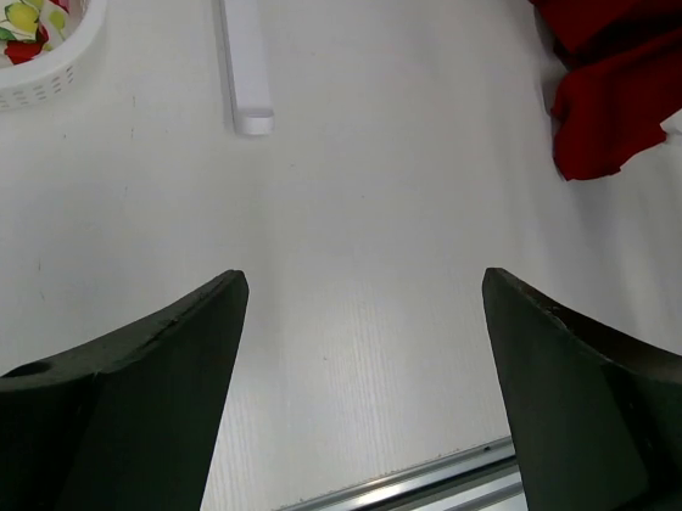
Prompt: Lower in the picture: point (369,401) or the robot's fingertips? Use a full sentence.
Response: Point (369,401) is lower in the picture.

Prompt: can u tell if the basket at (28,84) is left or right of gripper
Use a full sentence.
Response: To reach the basket at (28,84), the hand has to go left.

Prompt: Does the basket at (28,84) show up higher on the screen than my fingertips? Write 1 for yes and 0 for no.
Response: 1.

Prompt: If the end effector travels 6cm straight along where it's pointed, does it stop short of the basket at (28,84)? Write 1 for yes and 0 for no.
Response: 1

